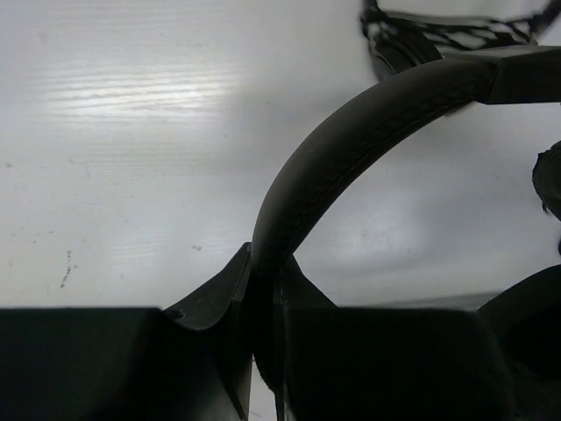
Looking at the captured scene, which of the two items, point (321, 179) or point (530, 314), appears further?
point (530, 314)

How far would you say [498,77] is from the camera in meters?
0.080

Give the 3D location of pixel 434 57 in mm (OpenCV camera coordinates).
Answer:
(108, -110, 240)

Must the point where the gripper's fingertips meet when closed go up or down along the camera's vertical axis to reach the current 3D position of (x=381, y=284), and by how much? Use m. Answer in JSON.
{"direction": "down", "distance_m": 0.060}

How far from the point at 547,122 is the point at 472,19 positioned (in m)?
0.157

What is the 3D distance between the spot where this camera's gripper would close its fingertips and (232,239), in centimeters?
19.0

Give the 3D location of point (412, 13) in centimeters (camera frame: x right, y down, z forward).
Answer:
(9.9, -15.0, 25.6)

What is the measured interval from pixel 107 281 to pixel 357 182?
0.261m

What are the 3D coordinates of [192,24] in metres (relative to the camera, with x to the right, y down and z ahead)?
(-0.071, -0.152, 0.275)

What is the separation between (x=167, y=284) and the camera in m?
0.341

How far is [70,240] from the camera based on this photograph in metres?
0.316

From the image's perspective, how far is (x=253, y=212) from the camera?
329 mm

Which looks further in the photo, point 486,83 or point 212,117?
point 212,117

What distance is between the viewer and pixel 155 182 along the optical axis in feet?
1.015

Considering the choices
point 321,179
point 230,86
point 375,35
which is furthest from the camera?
point 230,86

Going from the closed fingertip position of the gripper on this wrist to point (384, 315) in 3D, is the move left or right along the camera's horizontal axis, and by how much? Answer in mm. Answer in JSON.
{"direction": "right", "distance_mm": 16}

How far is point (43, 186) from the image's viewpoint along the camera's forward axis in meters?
0.298

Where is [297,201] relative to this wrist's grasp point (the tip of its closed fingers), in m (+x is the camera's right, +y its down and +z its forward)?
(0.011, -0.020, -0.058)

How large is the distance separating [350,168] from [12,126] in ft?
1.028

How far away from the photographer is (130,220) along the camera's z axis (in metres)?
0.317

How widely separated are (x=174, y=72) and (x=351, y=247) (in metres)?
0.232

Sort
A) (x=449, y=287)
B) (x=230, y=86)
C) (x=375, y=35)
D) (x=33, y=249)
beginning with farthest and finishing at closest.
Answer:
(x=449, y=287) → (x=33, y=249) → (x=230, y=86) → (x=375, y=35)

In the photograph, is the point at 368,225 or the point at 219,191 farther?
the point at 368,225

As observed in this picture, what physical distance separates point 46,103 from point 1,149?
0.056 meters

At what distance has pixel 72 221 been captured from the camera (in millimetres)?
311

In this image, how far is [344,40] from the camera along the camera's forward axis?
11.51 inches

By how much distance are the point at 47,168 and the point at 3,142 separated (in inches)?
1.47
